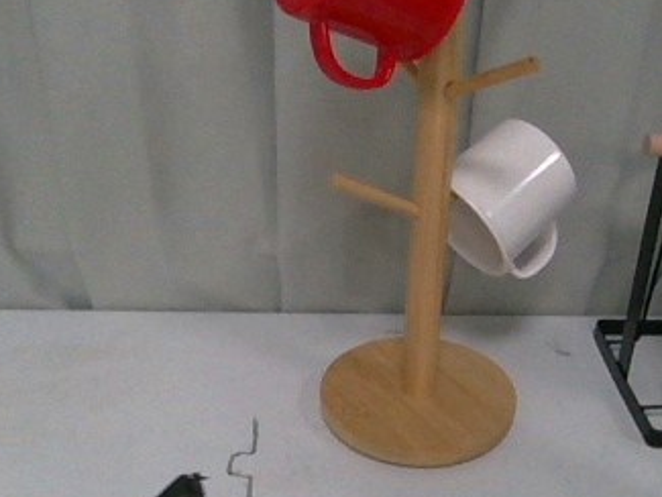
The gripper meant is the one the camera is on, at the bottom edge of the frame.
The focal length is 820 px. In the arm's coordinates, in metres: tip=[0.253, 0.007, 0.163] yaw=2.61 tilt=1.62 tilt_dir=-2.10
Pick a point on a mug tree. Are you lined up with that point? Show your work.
Mug tree: pixel (420, 302)
Where the gripper would land if lowered straight down: below the picture
Offset right in the picture ≈ 0.034 m
Offset up in the picture ≈ 0.350 m
Picture right, in the arm's axes = (cos(yaw), sin(yaw)) = (cos(2.61), sin(2.61)) = (-0.862, 0.507)
Picture up, in the arm's axes = (-sin(yaw), cos(yaw)) = (-0.507, -0.862)
Move = offset right * picture right + offset up * picture up = 0.034 * (-0.862, 0.507) + 0.350 * (-0.507, -0.862) = (-0.207, -0.284) m
Goal = tip + move = (0.253, 0.007) + (-0.207, -0.284) = (0.046, -0.277) m
Distance to move = sqrt((-0.207)^2 + (-0.284)^2) = 0.351 m
Lined up (within 0.02 m)? 0.351 >= 0.02, so no
